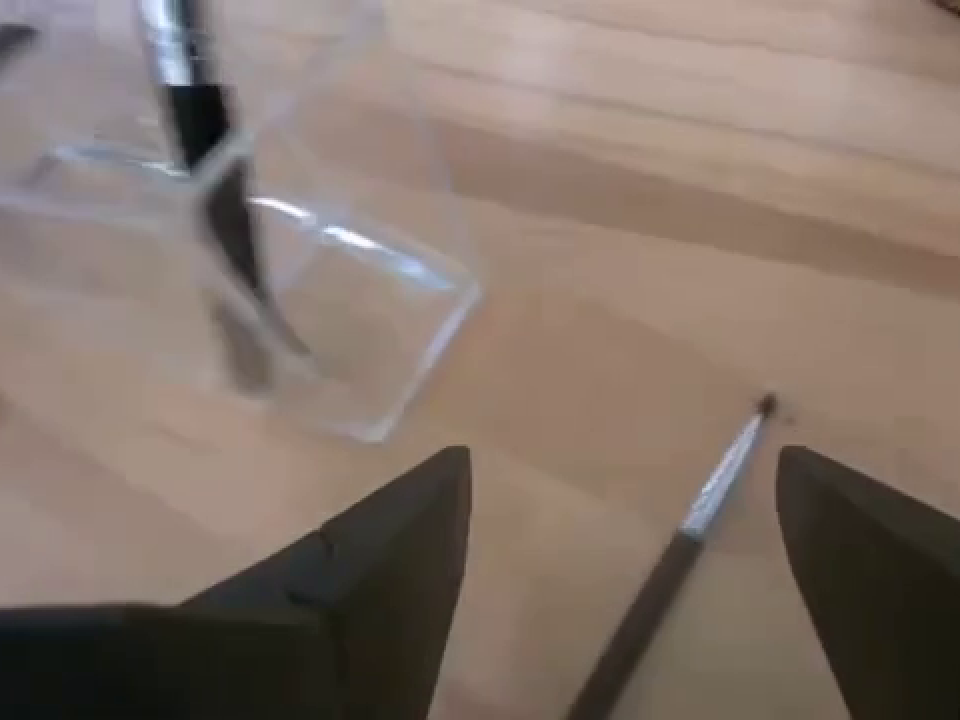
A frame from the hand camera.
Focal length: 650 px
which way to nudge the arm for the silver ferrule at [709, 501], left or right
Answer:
Right, judging by the image.
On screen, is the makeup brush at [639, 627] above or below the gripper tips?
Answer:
The makeup brush at [639, 627] appears below the gripper tips in the photo.
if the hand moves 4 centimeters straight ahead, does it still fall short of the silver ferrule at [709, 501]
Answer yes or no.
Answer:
no
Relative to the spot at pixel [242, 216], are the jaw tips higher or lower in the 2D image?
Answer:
The jaw tips are lower in the 2D image.
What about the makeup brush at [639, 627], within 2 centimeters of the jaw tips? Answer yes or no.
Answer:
no
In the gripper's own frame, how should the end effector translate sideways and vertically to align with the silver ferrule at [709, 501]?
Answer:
You'd move 2.0 centimeters to the right and 2.1 centimeters down.
